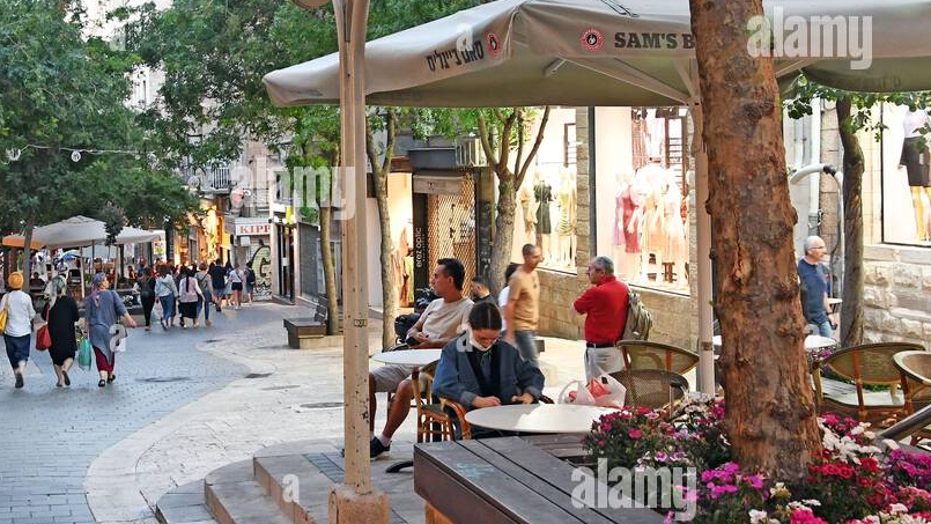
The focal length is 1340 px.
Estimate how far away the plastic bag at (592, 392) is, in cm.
721.1
